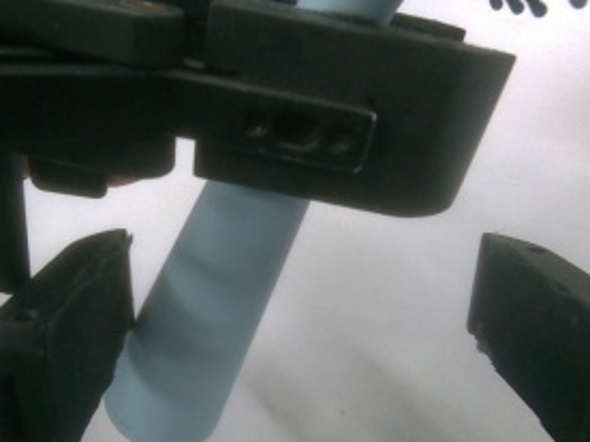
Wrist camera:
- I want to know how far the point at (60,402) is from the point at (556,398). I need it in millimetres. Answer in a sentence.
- My estimate is 76 millimetres.
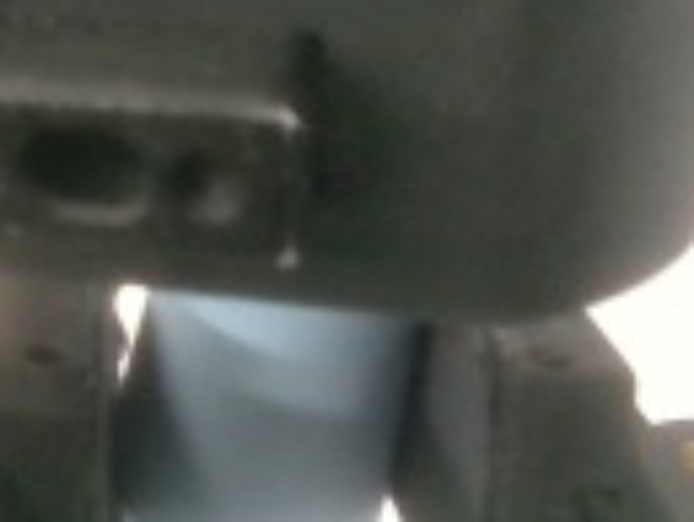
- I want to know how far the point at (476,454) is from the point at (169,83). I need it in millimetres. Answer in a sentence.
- My estimate is 38 millimetres.
